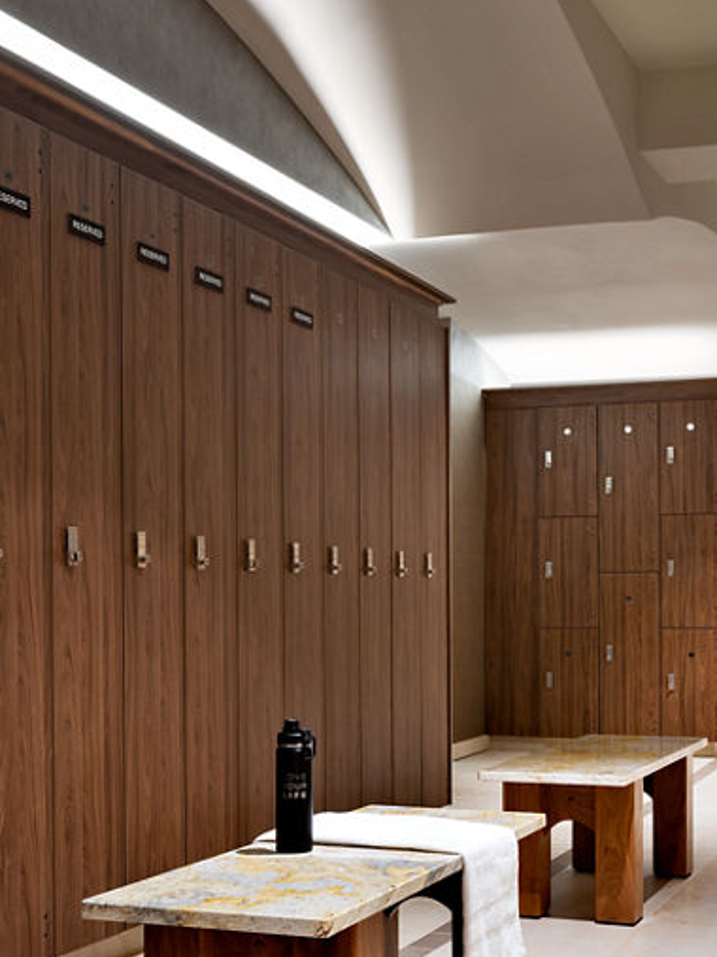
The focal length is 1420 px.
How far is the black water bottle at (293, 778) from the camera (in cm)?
354.9
